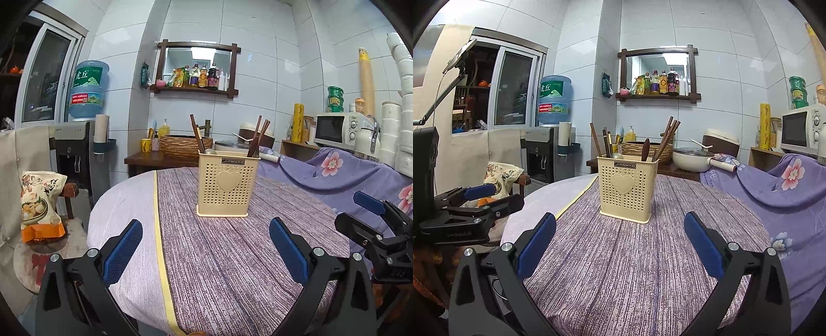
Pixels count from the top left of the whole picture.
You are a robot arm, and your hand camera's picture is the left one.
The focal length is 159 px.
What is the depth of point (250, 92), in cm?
129.6
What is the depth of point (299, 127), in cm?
120.4
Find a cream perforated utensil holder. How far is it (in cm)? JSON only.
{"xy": [227, 184], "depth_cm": 36.2}
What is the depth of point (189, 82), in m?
1.192
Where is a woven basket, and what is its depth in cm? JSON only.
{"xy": [186, 145], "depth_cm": 98.0}
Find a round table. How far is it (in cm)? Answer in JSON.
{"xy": [219, 258], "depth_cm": 24.6}
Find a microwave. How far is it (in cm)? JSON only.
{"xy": [338, 129], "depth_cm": 75.9}
